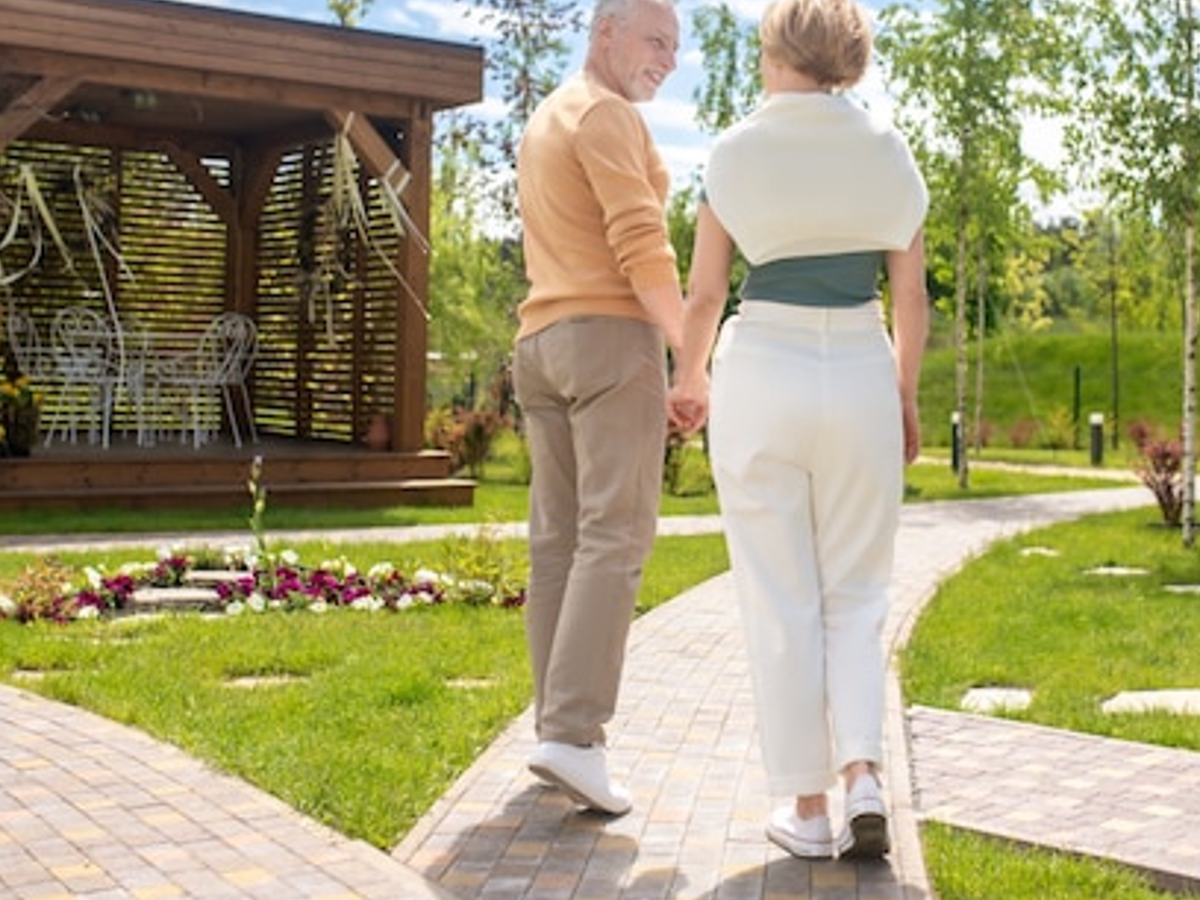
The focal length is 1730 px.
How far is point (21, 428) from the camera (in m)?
11.953
